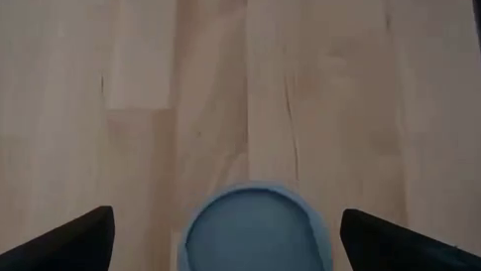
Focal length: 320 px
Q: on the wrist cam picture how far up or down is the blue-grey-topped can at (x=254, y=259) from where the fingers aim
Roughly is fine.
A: down 3cm
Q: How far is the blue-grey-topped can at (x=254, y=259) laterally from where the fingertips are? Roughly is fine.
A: right 1cm
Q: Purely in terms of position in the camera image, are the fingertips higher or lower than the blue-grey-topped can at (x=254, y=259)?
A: higher
